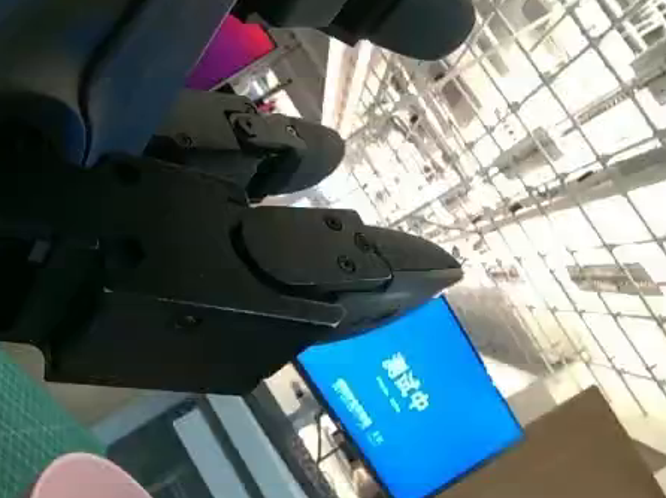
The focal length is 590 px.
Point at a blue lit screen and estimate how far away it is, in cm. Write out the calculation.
Pixel: (414, 407)
Endpoints: (348, 436), (476, 354)
Span in the image = sqrt((476 - 348)^2 + (436 - 354)^2) = 152 px
Real span ≈ 33.2 cm
Distance = focal length * real span / span in the image = 590 * 33.2 / 152 = 128.9 cm
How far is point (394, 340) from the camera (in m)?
1.23
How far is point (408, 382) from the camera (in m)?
1.23
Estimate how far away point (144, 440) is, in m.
1.22
